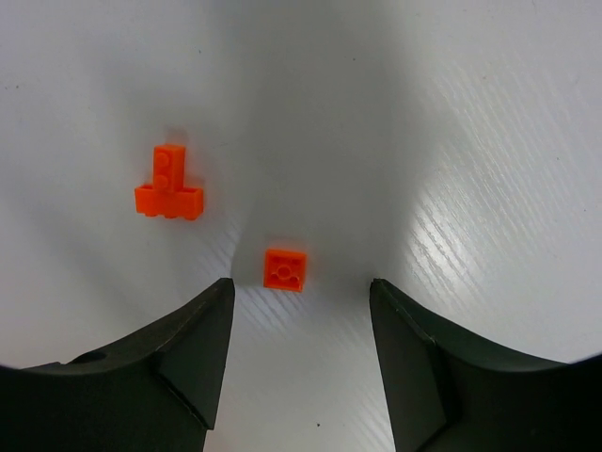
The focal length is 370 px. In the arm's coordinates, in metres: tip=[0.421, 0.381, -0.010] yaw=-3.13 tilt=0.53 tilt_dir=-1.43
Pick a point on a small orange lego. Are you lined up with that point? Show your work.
Small orange lego: pixel (285, 266)
Where the gripper would land: (301, 283)
Gap right in the image ~ -0.006 m
Gap up in the image ~ 0.008 m
Image right, in the arm's axes = (cos(yaw), sin(yaw)) = (cos(-3.13), sin(-3.13)) = (-1.000, -0.012)
Image up, in the arm's axes = (-sin(yaw), cos(yaw)) = (0.012, -1.000)
Move = gap right * image right + gap up * image up = -0.006 * (-1.000, -0.012) + 0.008 * (0.012, -1.000) = (0.006, -0.008) m
Goal = tip + move = (0.421, 0.381) + (0.006, -0.008) = (0.427, 0.373) m
Length of the move = sqrt(0.006**2 + (-0.008)**2) = 0.010 m
Lined up (within 0.02 m)? 0.010 < 0.02, so yes
